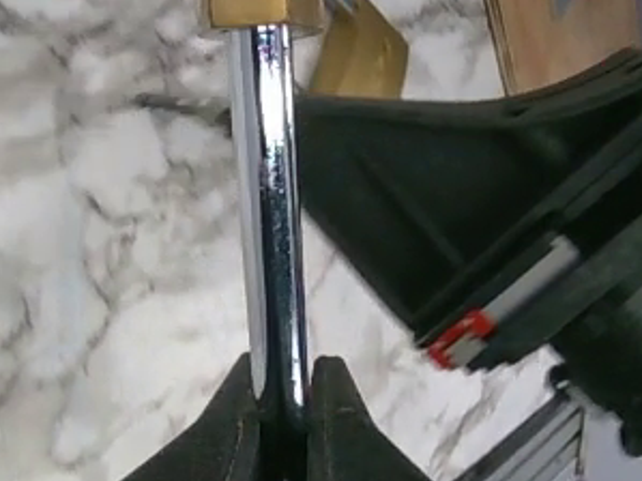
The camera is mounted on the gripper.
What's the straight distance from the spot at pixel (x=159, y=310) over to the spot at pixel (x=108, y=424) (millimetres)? 47
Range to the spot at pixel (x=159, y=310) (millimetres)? 329
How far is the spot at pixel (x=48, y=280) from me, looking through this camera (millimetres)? 283
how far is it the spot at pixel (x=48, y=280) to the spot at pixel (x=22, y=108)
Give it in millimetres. 58
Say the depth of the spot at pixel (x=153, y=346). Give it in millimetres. 329
